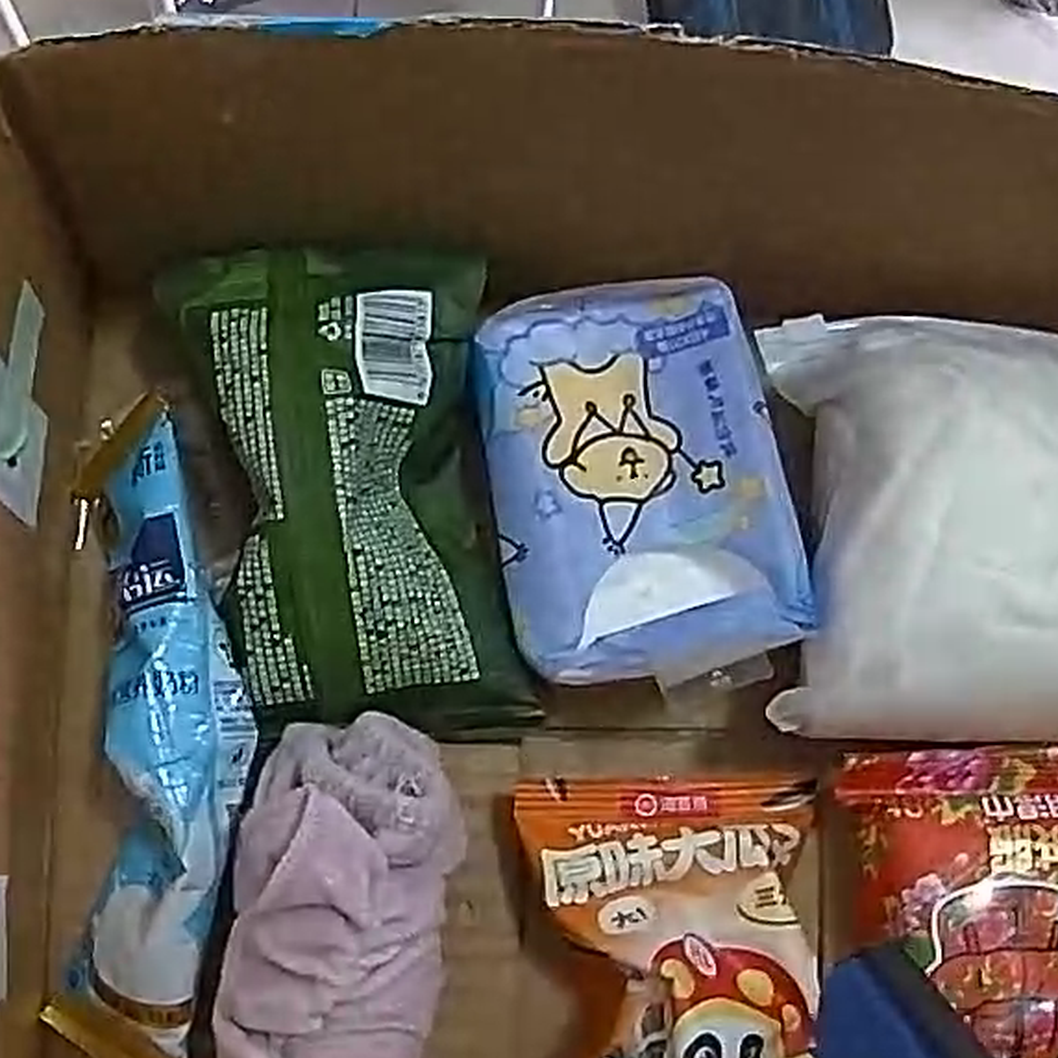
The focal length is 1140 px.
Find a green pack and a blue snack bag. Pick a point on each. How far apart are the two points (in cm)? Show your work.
Green pack: pixel (365, 589), depth ≈ 26.1 cm
Blue snack bag: pixel (642, 496), depth ≈ 27.0 cm
Gap in the image plane ≈ 7.1 cm
Depth gap = 27.0 - 26.1 = 0.9 cm
Straight-line distance = sqrt(gap in the image plane^2 + depth gap^2) = sqrt(7.1^2 + 0.9^2) = 7.2 cm
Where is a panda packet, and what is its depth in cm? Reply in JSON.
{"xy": [663, 881], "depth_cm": 25.9}
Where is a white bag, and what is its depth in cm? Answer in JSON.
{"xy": [981, 463], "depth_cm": 24.2}
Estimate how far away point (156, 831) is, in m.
0.264
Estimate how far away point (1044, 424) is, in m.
0.243
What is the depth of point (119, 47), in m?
0.212
